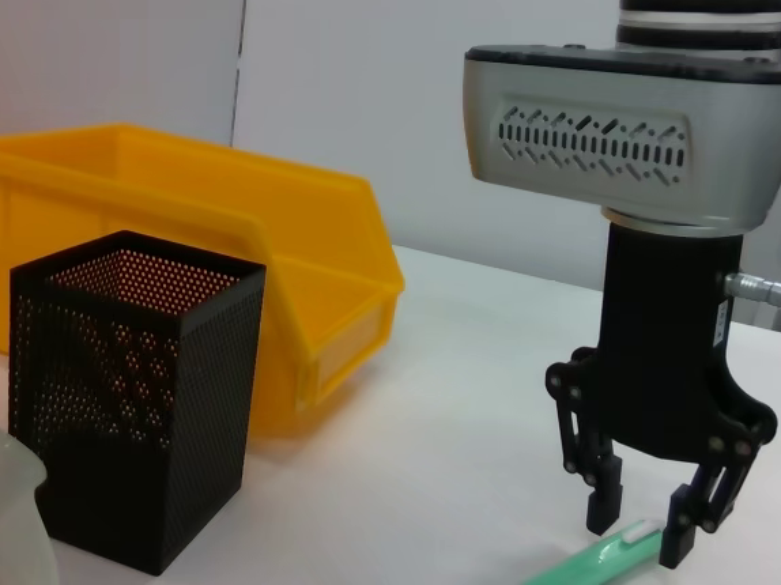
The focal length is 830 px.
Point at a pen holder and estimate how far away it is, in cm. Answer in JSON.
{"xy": [134, 333], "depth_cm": 29.6}
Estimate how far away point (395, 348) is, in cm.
57.1
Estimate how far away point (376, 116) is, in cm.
82.3
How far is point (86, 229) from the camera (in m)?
0.42
